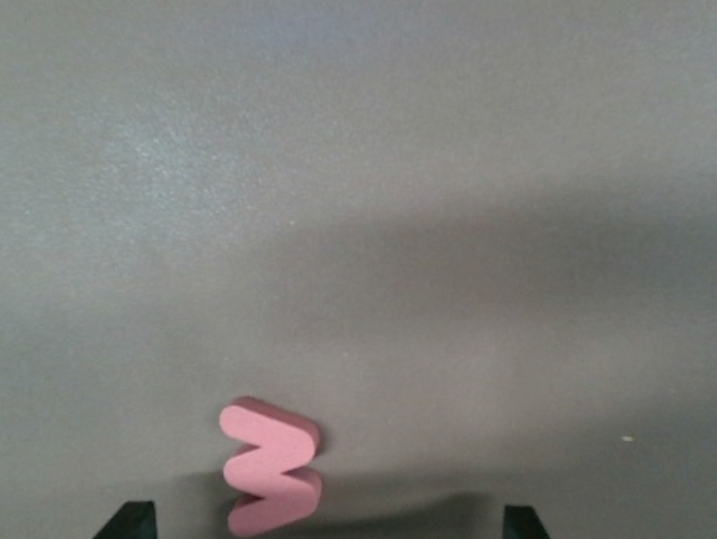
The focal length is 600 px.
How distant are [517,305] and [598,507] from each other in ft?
0.19

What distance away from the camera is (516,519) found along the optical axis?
134mm

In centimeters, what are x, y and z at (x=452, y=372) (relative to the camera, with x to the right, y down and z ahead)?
(2.4, 2.6, 15.1)

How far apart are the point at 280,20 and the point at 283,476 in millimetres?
113

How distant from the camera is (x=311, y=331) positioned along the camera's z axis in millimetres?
154

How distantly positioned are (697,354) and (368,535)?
0.10 m

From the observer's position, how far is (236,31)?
0.488 ft

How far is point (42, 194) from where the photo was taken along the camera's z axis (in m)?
0.16

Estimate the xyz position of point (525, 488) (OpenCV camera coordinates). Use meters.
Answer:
(0.043, 0.057, 0.152)

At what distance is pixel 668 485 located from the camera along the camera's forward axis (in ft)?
0.49

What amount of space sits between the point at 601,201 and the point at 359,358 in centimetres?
7.1

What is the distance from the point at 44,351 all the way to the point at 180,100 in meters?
0.08

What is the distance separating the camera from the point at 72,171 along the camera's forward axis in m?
0.16

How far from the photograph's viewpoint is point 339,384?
154mm

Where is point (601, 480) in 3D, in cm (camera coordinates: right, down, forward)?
(6.3, 5.4, 15.0)

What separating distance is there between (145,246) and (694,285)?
138 mm

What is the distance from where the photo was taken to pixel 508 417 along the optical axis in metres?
0.15

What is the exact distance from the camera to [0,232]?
160 millimetres

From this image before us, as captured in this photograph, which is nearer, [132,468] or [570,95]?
[570,95]
